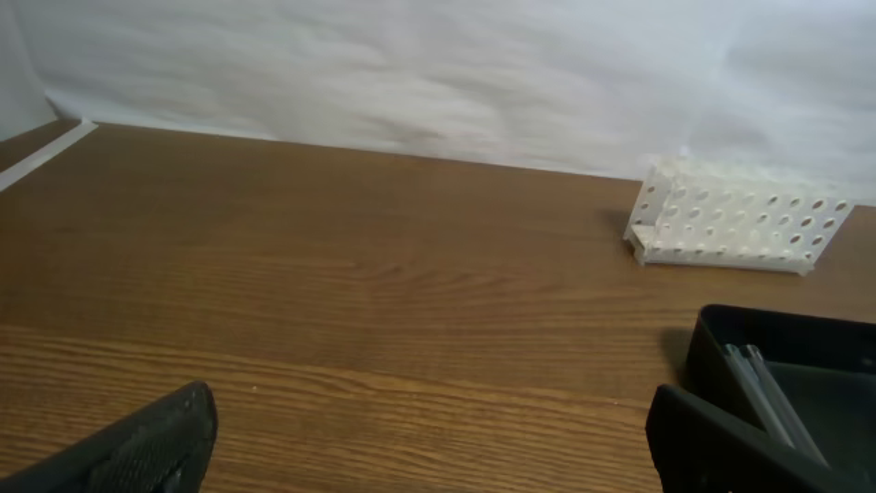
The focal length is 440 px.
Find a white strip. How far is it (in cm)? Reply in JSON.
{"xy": [69, 138], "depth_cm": 56.8}
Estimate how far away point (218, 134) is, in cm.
61.8
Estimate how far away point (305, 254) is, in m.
0.408
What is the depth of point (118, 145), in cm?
56.4
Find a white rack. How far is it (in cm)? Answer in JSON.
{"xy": [726, 217], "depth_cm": 42.7}
